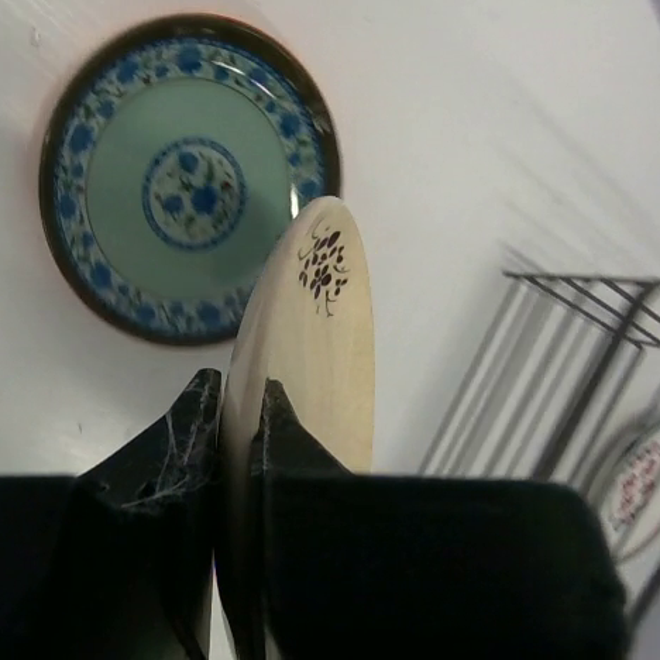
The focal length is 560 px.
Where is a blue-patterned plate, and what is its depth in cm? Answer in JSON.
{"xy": [192, 144], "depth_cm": 25.6}
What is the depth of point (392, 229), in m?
0.342
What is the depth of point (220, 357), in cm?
31.5
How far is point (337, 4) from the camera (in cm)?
27.8
